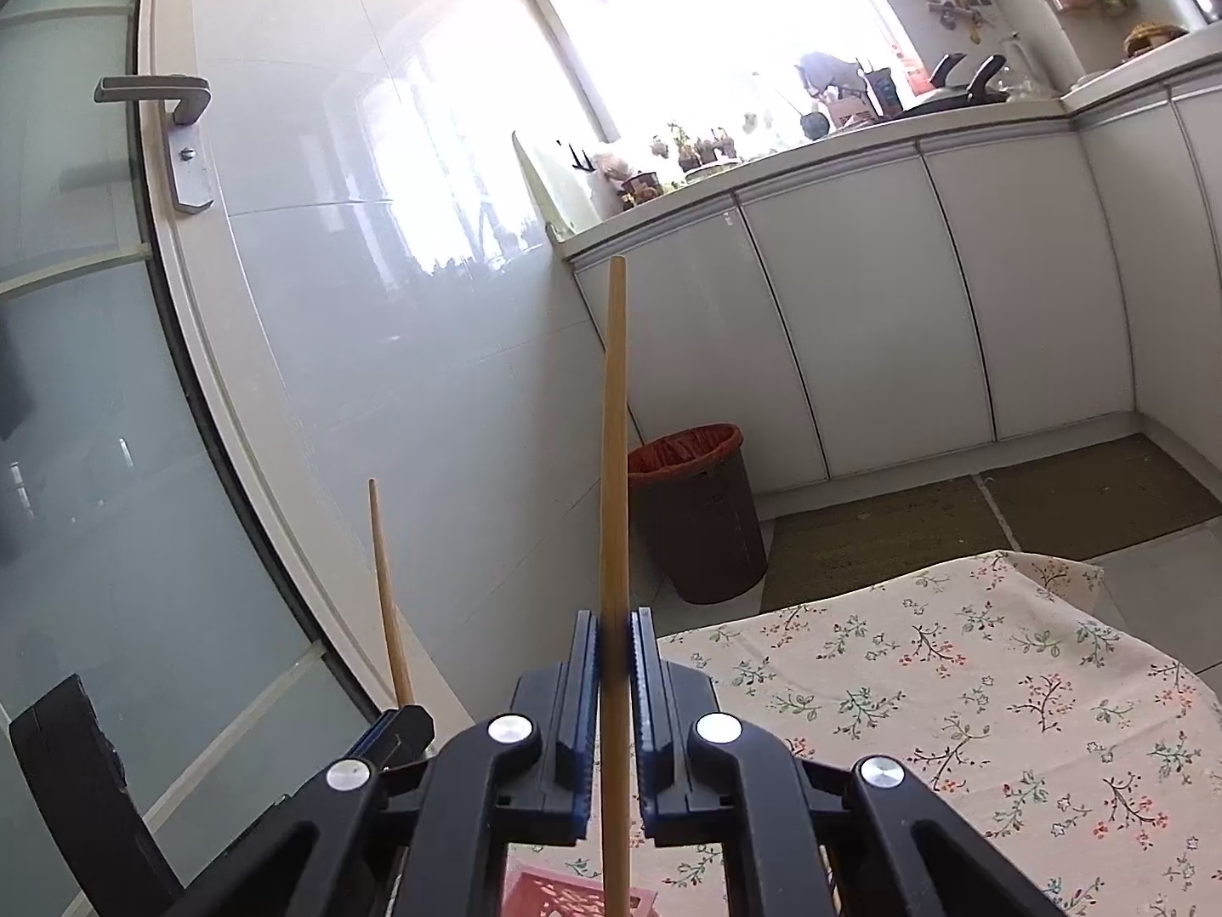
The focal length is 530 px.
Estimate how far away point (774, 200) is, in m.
0.876
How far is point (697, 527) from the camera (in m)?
0.958
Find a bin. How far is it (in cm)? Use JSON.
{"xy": [693, 509], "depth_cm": 93.9}
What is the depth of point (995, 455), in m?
0.935
